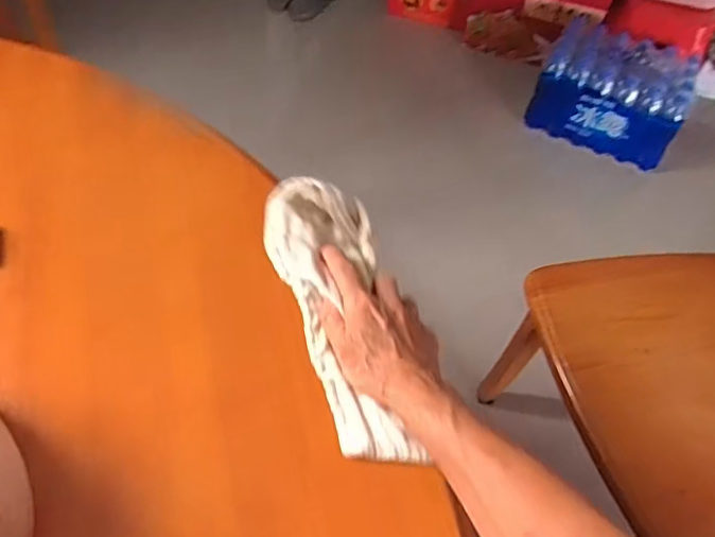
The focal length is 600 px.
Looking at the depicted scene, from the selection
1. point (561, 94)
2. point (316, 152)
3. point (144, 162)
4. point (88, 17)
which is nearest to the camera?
point (144, 162)

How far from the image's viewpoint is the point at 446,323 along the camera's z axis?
6.982 ft

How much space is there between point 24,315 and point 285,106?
1.853 m

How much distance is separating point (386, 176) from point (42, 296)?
172.1 cm

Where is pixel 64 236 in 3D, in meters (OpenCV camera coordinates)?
(-0.246, -0.027, 0.503)

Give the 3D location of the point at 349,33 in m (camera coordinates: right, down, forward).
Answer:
(-0.027, -0.795, 2.032)

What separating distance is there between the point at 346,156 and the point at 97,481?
1.879 metres

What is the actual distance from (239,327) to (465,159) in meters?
1.554

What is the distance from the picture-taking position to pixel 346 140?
2.163m

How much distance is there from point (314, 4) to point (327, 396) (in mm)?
1851

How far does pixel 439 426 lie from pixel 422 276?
178.2cm

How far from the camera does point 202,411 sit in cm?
42.4

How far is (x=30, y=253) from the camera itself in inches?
19.39

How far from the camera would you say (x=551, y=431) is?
3.672 ft

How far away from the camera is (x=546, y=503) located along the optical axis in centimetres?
30.3

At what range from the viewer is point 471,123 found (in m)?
1.852

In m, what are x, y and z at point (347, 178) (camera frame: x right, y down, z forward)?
(-0.037, -0.328, 2.200)

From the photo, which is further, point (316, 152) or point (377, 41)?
point (316, 152)

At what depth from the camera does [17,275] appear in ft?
1.578

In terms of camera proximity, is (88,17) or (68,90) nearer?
(68,90)

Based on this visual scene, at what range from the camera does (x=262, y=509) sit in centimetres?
38.7

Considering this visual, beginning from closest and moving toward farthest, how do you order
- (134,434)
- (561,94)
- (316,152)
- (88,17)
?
(134,434) → (561,94) → (88,17) → (316,152)

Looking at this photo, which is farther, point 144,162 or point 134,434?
point 144,162
